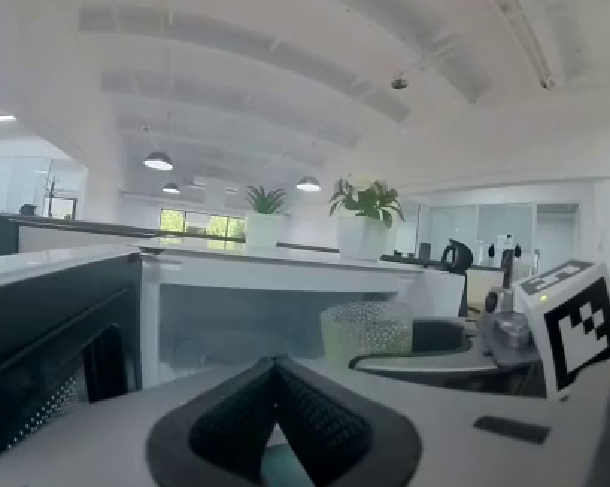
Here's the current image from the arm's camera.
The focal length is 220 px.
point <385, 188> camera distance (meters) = 0.4
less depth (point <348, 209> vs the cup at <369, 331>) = cup at <369, 331>
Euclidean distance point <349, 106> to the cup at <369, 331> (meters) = 4.2
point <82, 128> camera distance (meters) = 2.5
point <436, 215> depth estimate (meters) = 4.9
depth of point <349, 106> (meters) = 3.5
